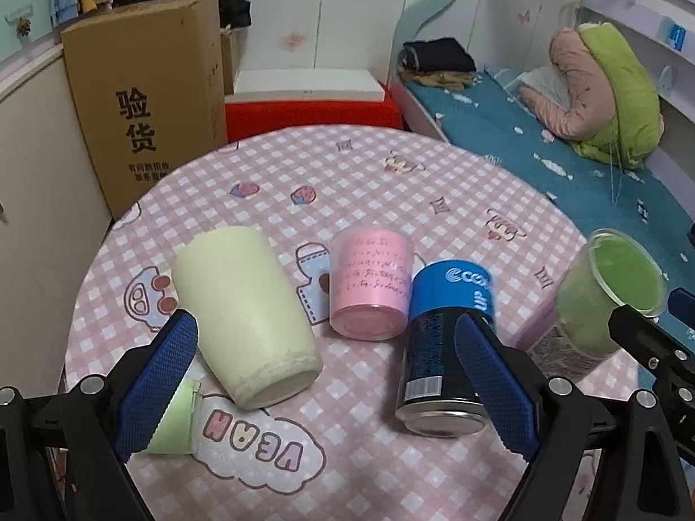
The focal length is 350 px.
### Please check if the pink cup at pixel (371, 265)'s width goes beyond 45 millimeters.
yes

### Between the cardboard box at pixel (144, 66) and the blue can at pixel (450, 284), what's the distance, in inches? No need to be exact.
37 inches or so.

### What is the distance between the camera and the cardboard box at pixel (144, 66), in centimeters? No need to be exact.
Estimated at 80 centimeters.

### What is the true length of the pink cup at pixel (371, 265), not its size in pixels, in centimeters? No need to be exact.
close to 9 centimeters

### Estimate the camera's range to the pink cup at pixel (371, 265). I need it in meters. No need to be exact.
Roughly 0.24 meters from the viewpoint.

